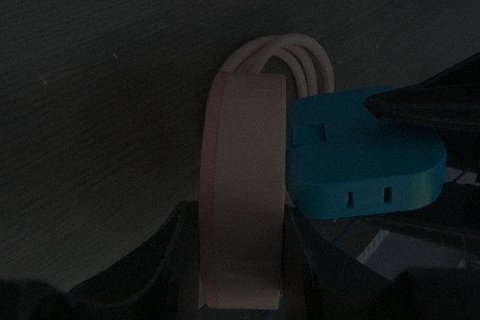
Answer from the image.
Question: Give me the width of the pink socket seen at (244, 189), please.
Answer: About 2.7 centimeters, judging by the image.

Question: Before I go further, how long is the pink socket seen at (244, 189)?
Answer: 8.3 centimeters.

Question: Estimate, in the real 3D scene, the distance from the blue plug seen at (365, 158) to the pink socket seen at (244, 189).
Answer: About 4.4 centimeters.

